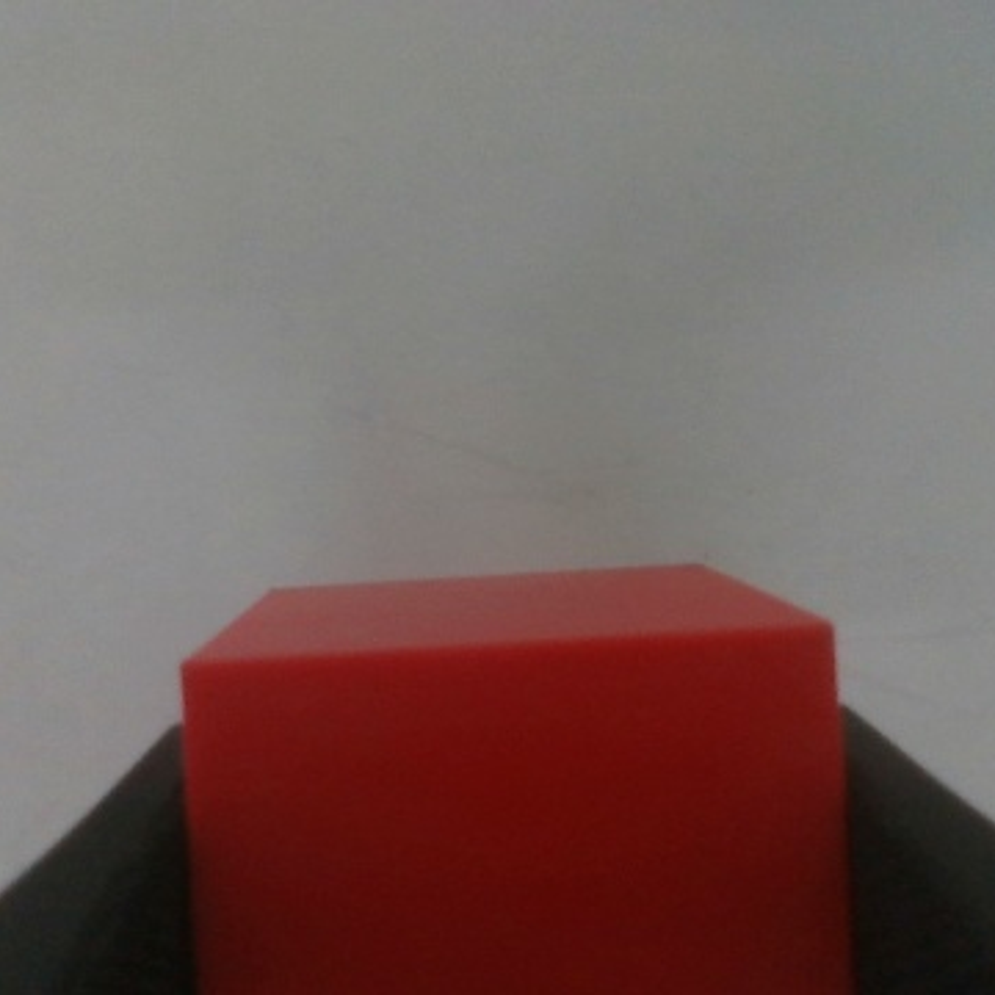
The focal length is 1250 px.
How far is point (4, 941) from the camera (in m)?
0.08
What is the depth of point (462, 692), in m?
0.10
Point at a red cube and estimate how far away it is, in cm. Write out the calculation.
Location: (518, 769)
Endpoints: (189, 795), (841, 777)
Apparent size = √((841 − 189)² + (795 − 777)²) = 652 px
Real size ≈ 5.3 cm
Distance from the camera = focal length × real size ÷ apparent size = 1250 × 5.3 ÷ 652 = 10.2 cm
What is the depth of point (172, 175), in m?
0.18
